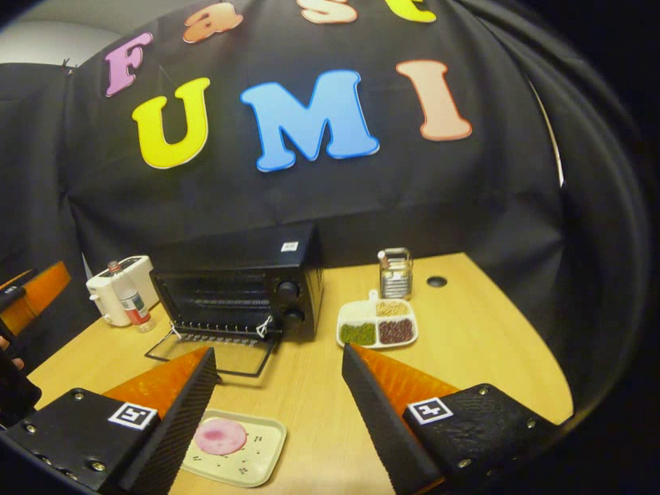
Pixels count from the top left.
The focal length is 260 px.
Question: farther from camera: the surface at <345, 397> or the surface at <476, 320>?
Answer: the surface at <476, 320>

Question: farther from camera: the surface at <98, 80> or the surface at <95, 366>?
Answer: the surface at <98, 80>

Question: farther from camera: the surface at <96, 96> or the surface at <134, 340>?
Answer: the surface at <96, 96>

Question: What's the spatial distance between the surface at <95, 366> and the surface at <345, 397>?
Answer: about 55.8 centimetres

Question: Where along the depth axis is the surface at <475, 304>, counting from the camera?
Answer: about 51.8 centimetres

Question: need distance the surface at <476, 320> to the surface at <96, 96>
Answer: about 157.3 centimetres

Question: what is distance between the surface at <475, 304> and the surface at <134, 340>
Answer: about 84.2 centimetres

